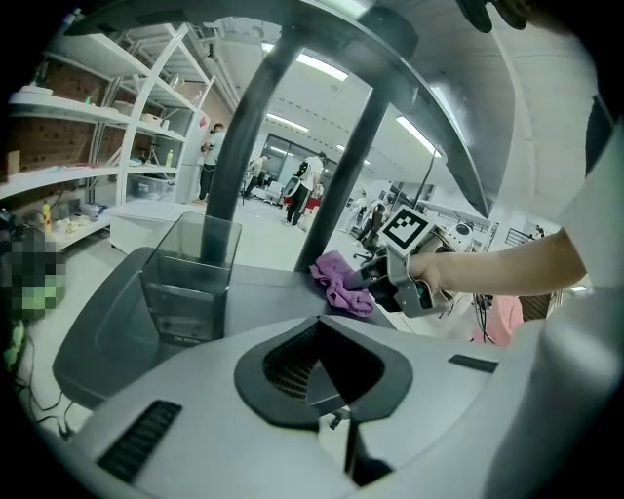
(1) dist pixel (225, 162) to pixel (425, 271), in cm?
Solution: 33.7 cm
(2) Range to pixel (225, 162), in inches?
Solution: 7.5 in
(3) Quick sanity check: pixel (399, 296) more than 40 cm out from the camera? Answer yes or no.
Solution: No
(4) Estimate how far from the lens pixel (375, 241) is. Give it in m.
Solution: 2.442 m
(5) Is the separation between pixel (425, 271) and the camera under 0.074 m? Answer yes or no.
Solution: No
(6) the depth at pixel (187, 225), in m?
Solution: 0.136 m
